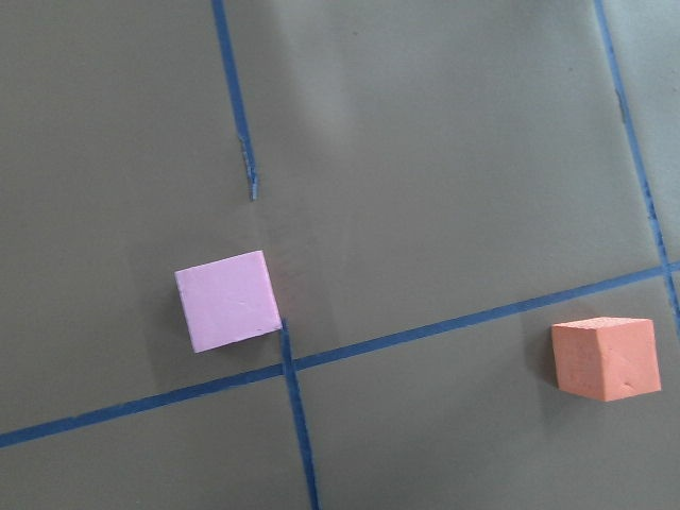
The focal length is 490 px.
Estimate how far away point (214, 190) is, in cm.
41.6
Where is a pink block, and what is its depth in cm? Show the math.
Position in the image: (227, 296)
Opposite edges: (185, 312), (271, 290)
Size in the image = √((271 - 185)² + (312 - 290)²) = 89 px
True size ≈ 6.2 cm
Depth = focal length · true size / size in the image = 490 · 6.2 / 89 = 34.1 cm
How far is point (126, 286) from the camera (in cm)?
39.3
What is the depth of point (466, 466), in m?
0.439
